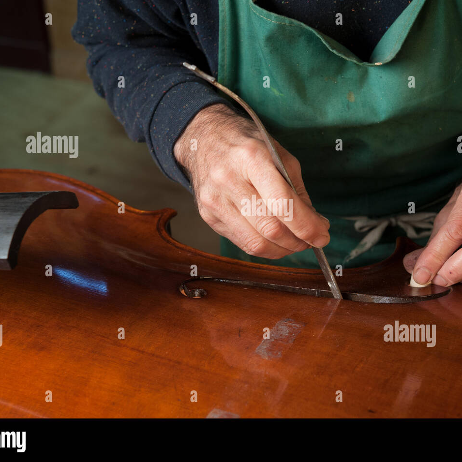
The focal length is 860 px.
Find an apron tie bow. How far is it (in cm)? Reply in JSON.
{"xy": [386, 222], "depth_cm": 81.7}
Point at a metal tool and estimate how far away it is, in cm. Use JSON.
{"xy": [278, 166], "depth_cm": 63.1}
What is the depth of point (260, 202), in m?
0.636
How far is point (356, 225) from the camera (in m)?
0.820
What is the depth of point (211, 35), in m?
0.759
